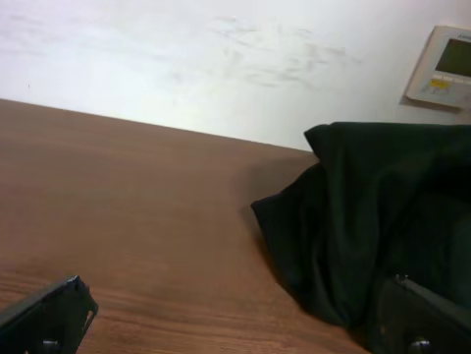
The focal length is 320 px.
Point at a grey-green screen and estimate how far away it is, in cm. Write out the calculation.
Location: (459, 67)
Edge pixels: (461, 74), (468, 42)
Size in pixels = sqrt((468 - 461)^2 + (74 - 42)^2) = 33 px
Physical size ≈ 5.2 cm
Depth = focal length * physical size / size in pixels = 320 * 5.2 / 33 = 50.4 cm
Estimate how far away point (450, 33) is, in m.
0.516
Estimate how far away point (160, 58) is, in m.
0.552
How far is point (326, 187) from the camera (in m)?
0.305
